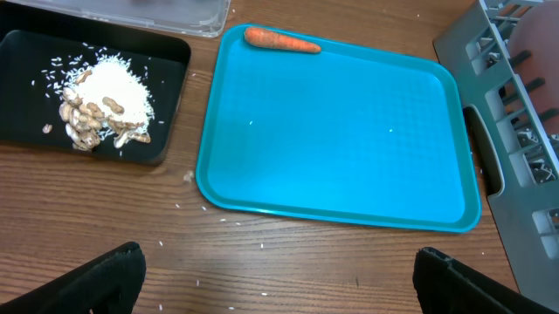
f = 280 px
| the spot at pixel 51,148 camera distance | 0.342 meters |
| the spot at pixel 450,298 or the spot at pixel 514,78 nearer camera | the spot at pixel 450,298 |
| farther of the spot at pixel 383,133 and the spot at pixel 157,204 | the spot at pixel 383,133 |
| the spot at pixel 109,102 z distance from camera | 0.363 meters |
| measured depth of the spot at pixel 356,199 | 0.399 meters |
